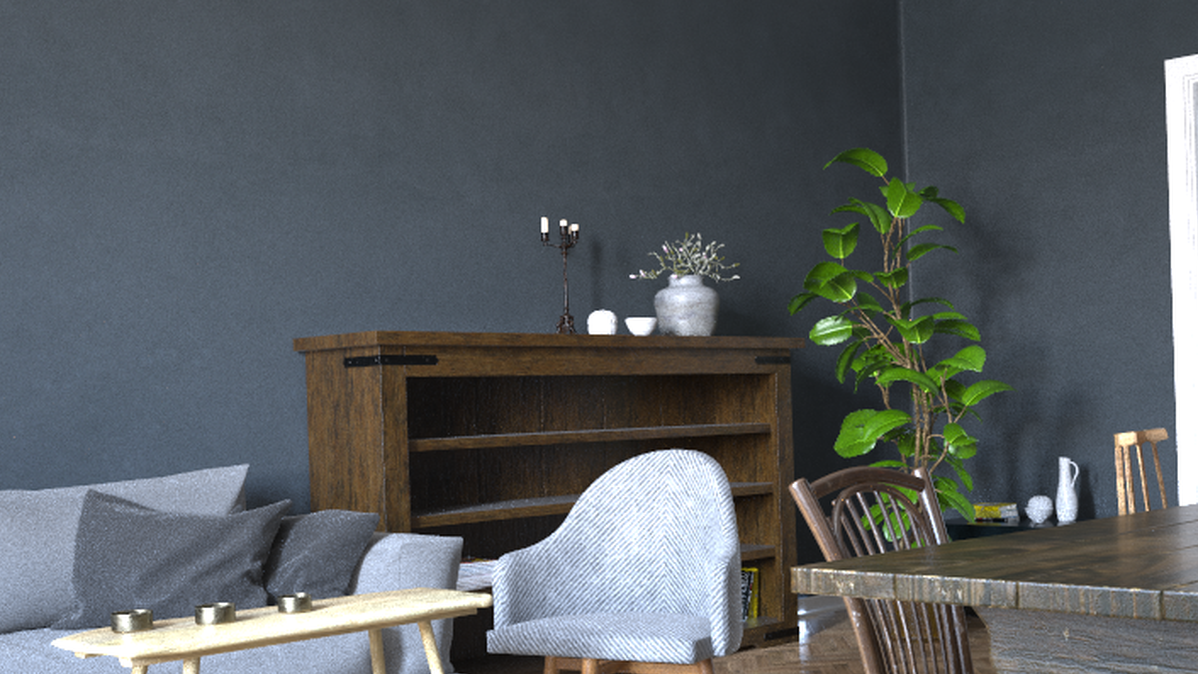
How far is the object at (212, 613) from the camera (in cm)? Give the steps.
Edges: (111, 623), (311, 602)
Actual size: about 37.8 cm
Size in the image = sqrt((311 - 111)^2 + (623 - 602)^2) = 201 px
Focal length: about 1500 px
Depth = focal length * actual size / size in the image = 1500 * 37.8 / 201 = 282.1 cm
